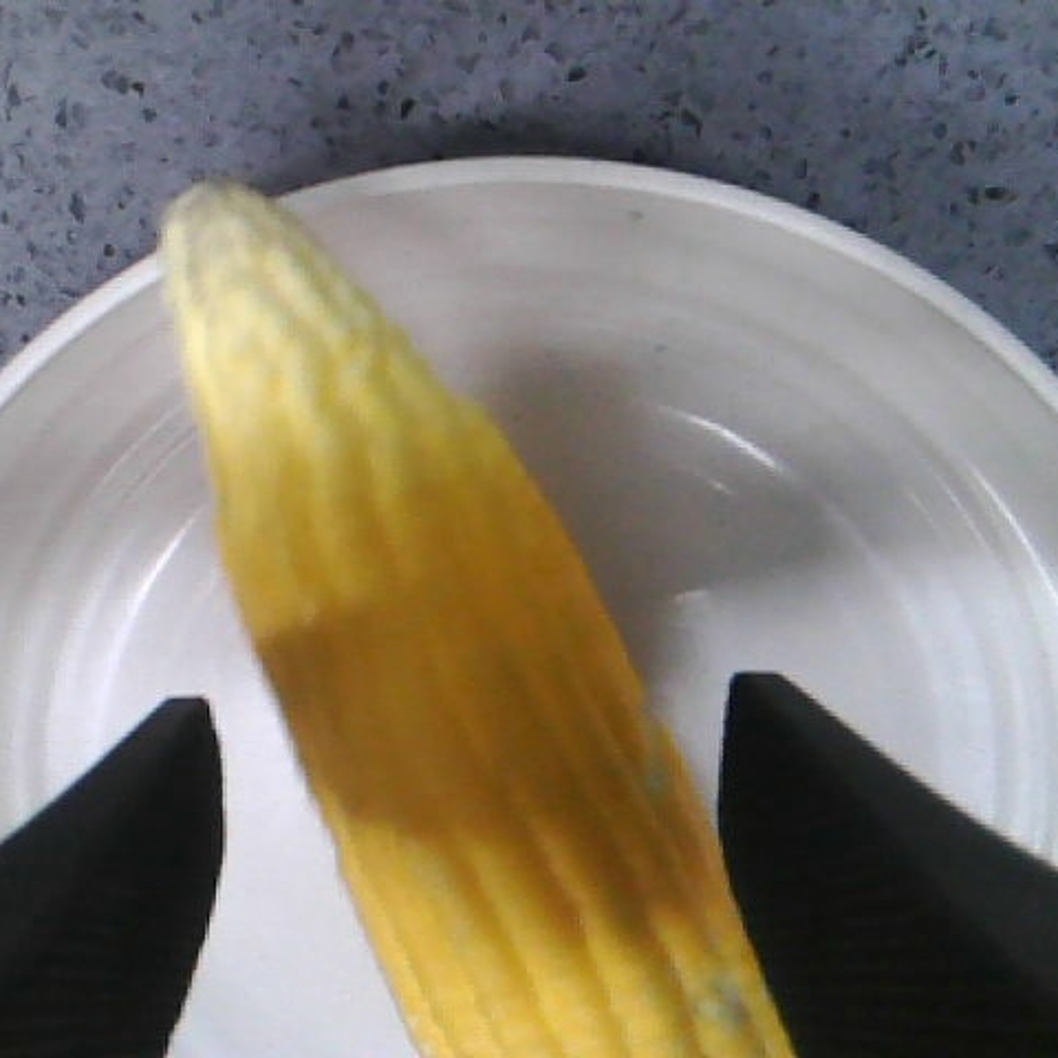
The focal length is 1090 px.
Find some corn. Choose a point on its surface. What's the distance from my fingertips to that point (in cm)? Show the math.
Where the fingertips would meet: pixel (467, 754), depth ≈ 12.0 cm
Corn: pixel (519, 821), depth ≈ 11.7 cm
Ahead = object depth − fingertip depth = 11.7 − 12.0 = -0.3 cm
Right of the fingertips ≈ 0.6 cm
Down from the fingertips ≈ 0.6 cm
Straight-line distance = √(ahead² + right² + down²) = √((-0.3)² + 0.6² + 0.6²) = 0.9 cm
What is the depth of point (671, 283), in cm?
14.8
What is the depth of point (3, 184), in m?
0.17
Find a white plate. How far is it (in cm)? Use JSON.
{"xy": [823, 479], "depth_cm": 16.1}
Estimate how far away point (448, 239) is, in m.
0.14
